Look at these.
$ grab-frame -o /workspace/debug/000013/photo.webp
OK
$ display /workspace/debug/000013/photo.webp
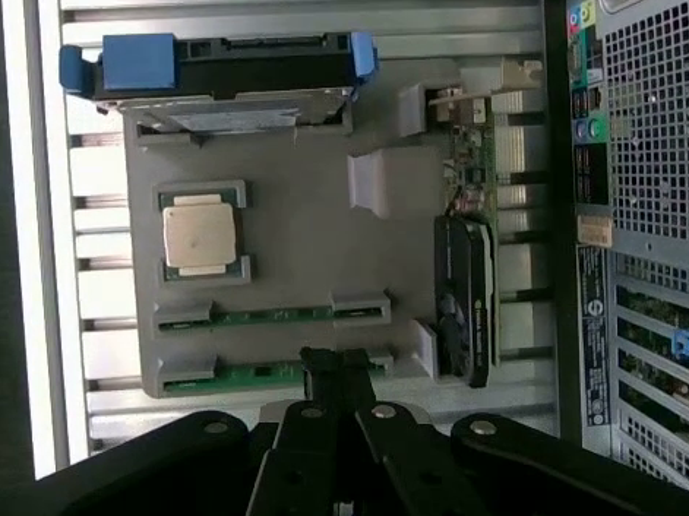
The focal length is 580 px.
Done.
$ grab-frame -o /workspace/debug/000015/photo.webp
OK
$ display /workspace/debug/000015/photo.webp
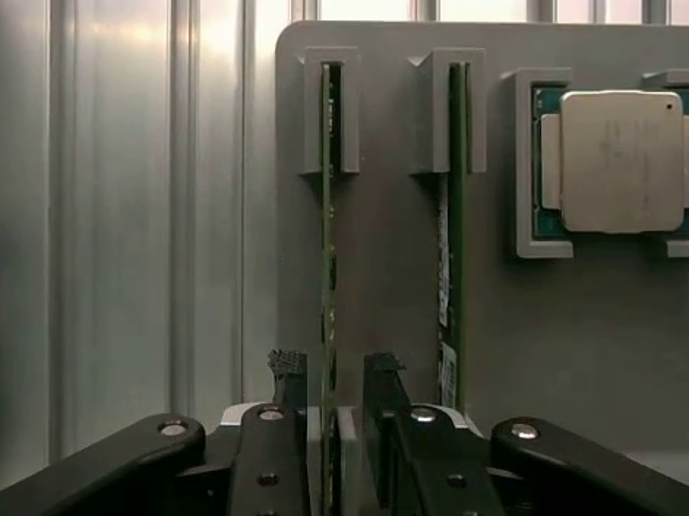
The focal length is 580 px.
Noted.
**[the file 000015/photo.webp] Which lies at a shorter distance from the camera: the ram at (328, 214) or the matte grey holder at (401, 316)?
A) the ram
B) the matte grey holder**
A

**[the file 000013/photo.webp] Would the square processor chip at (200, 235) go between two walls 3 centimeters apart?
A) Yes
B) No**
B

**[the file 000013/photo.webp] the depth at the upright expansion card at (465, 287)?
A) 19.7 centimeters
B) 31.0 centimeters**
B

